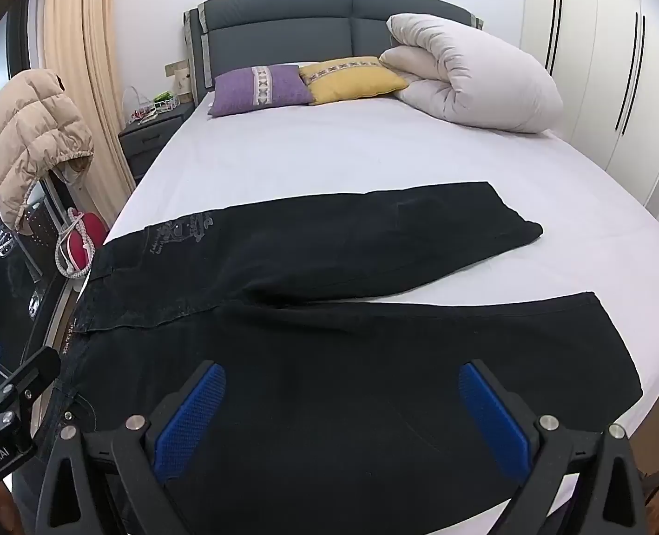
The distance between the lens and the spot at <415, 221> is 358 mm.
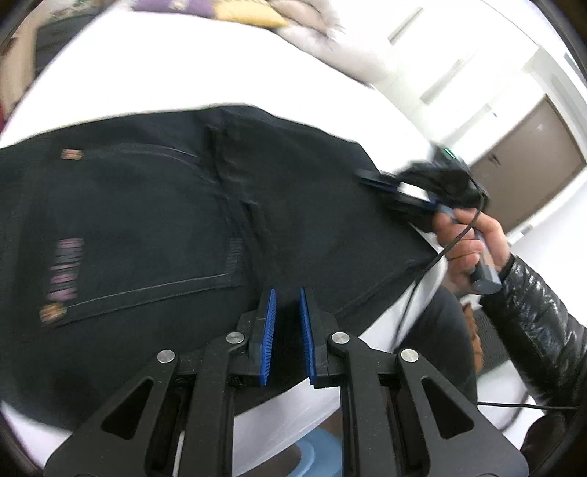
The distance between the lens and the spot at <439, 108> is 1738 mm.
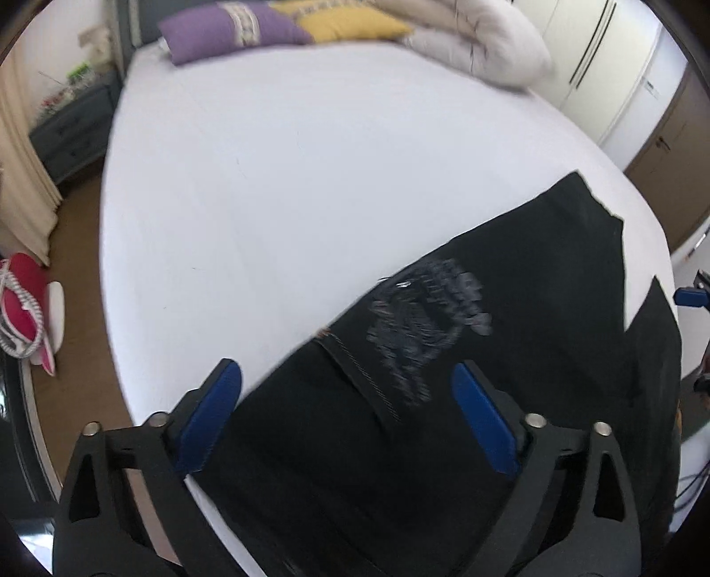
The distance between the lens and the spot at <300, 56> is 522 mm.
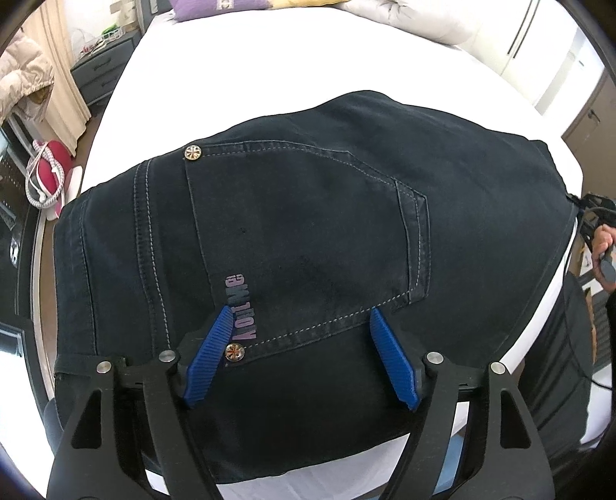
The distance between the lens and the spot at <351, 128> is 151 mm.
